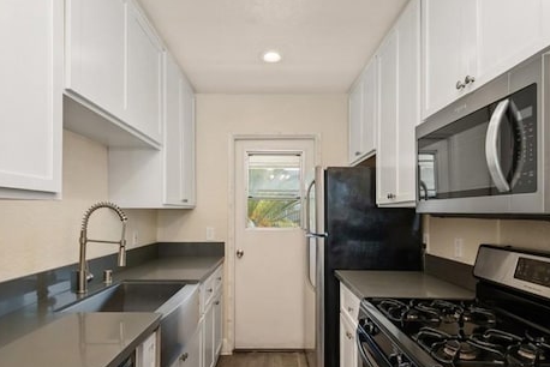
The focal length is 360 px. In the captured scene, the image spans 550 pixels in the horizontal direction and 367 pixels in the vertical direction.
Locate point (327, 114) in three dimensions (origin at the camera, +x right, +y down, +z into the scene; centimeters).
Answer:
(49, -65, 347)

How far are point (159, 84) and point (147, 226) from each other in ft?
4.29

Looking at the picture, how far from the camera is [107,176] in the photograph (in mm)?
2314

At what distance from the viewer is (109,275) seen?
6.65 ft

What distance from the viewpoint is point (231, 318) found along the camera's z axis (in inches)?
131

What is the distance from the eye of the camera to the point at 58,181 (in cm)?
116

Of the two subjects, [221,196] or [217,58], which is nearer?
[217,58]

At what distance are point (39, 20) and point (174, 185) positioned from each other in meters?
1.60

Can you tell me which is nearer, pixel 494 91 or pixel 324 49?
pixel 494 91

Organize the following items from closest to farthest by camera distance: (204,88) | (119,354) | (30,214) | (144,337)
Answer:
1. (119,354)
2. (144,337)
3. (30,214)
4. (204,88)

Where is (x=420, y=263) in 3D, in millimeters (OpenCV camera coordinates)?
(1009, 557, 2508)

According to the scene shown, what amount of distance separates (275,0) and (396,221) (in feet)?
5.24

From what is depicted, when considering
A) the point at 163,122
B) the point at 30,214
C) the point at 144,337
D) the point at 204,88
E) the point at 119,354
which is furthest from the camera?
the point at 204,88

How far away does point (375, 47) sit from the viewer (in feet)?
8.06

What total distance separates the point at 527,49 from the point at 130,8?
5.44 feet

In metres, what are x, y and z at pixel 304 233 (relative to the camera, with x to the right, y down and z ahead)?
(0.26, 0.46, 3.27)

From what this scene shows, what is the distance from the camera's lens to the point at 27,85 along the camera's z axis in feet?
3.36

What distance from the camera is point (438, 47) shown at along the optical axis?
1.62m

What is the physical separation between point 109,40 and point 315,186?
5.34ft

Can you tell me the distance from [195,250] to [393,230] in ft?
5.83

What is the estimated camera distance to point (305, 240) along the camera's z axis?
10.1ft

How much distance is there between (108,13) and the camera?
153 cm

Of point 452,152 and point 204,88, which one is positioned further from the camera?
point 204,88
